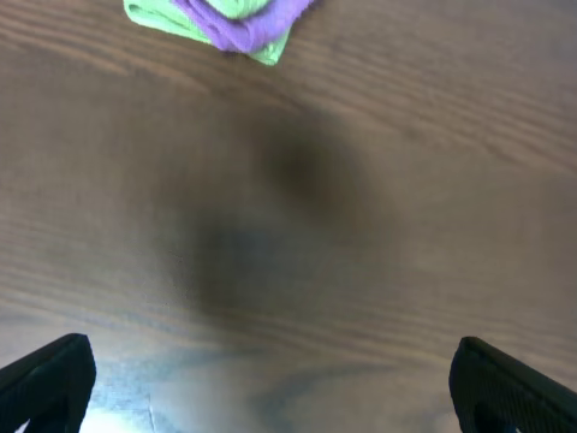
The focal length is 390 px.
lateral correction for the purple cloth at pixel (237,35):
left
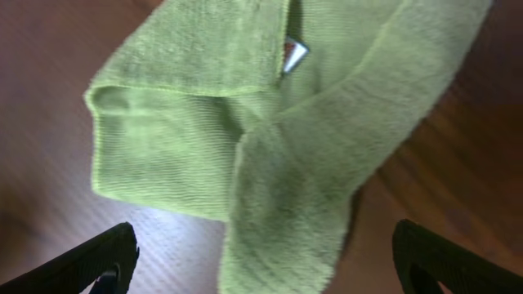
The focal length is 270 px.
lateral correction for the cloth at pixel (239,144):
left
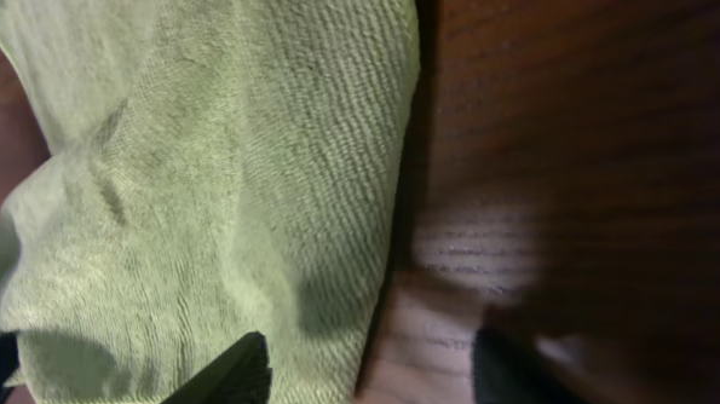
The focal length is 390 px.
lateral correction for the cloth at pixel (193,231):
left
